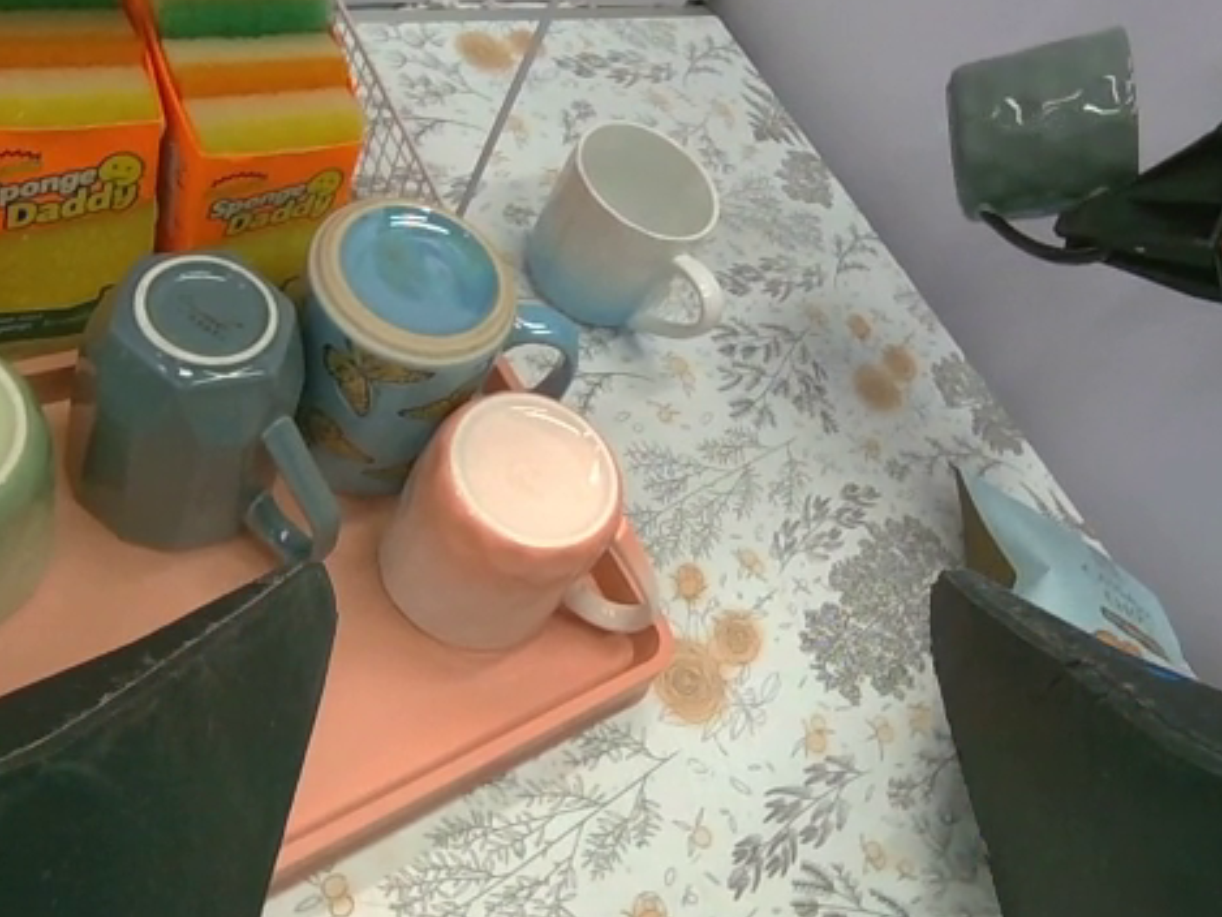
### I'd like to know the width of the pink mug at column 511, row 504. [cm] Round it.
It's about 10 centimeters across.

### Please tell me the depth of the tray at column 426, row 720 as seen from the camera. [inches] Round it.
17 inches.

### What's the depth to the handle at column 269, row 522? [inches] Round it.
Depth: 16 inches.

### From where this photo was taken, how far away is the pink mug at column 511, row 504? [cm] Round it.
That's 40 centimeters.

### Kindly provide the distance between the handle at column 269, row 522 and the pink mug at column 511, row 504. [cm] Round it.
It comes to 10 centimeters.

